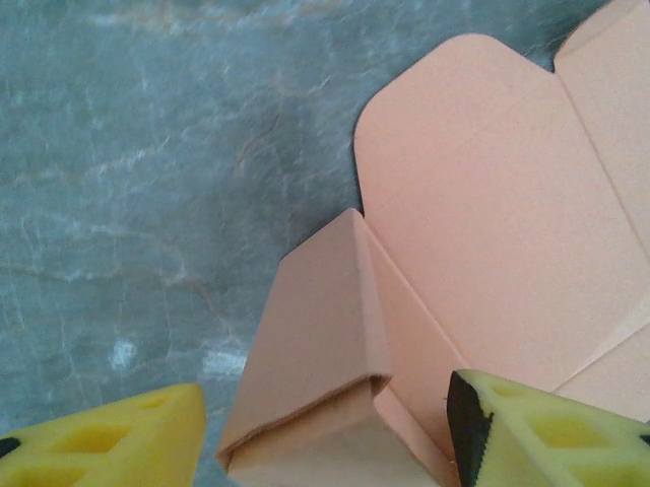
Which one is farther, camera-wise: the spot at pixel column 161, row 456 or the spot at pixel column 63, row 254? Answer in a sentence. -> As for the spot at pixel column 161, row 456 and the spot at pixel column 63, row 254, the farther away is the spot at pixel column 63, row 254.
Please verify whether the lens is less than 0.4 meters from the spot at pixel column 472, row 169. Return a boolean. -> True
distance from camera to the spot at pixel column 221, row 269? Answer in a sentence. -> From where the picture was taken, the spot at pixel column 221, row 269 is about 0.175 meters away.
Tell me how far into the scene the spot at pixel column 99, row 278 sits, measured from the camera. Answer in a sentence. -> Measured from the camera, the spot at pixel column 99, row 278 is 0.170 meters away.
